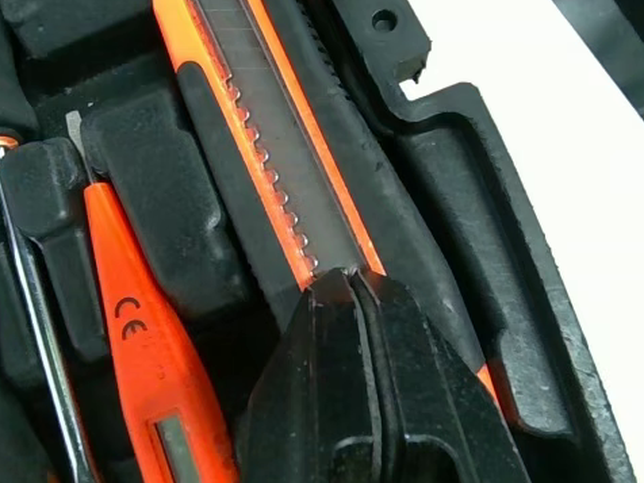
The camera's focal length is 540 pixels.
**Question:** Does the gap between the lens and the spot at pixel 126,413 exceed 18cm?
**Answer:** Nope

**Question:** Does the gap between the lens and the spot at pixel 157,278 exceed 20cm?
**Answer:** Nope

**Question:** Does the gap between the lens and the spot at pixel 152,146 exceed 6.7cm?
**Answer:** Yep

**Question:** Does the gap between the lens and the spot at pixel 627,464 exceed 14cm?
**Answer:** Nope

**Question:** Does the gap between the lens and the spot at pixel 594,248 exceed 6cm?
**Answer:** Yep

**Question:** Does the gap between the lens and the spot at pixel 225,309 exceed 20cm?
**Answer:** Nope

